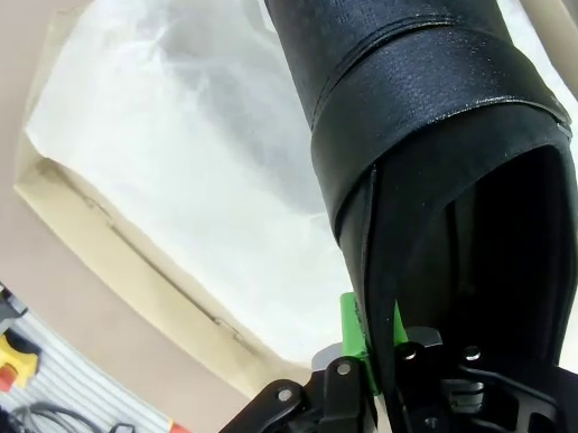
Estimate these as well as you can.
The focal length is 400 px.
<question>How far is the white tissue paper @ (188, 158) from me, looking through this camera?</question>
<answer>roughly 25.3 centimeters</answer>
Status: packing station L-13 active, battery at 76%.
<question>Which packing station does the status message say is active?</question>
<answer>L-13</answer>
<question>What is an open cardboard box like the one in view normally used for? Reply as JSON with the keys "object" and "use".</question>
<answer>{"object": "cardboard box", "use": "packing, storing or shipping items"}</answer>
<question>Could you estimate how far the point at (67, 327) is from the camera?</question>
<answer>roughly 42.8 centimeters</answer>
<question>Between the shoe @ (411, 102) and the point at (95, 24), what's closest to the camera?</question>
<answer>the shoe @ (411, 102)</answer>
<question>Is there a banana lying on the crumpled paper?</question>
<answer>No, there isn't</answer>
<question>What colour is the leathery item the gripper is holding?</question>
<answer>Black</answer>
